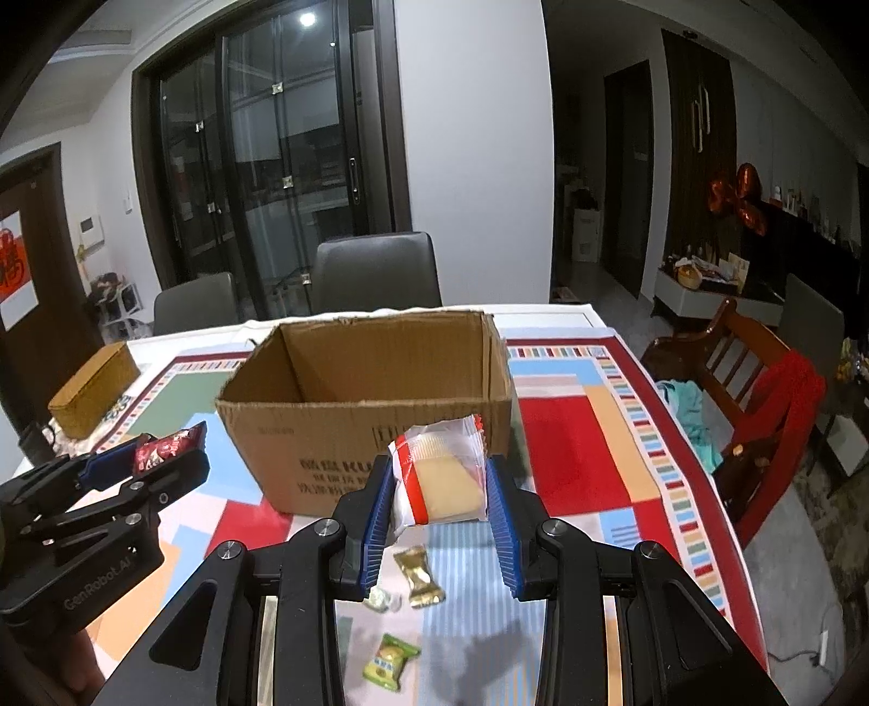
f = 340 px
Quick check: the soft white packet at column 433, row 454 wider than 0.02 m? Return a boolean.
True
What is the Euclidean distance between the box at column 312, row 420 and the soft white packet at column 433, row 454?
Straight line: 13.9 cm.
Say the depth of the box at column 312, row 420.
22.1 cm or so.
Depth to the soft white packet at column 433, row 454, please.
Roughly 11.2 cm from the viewpoint.
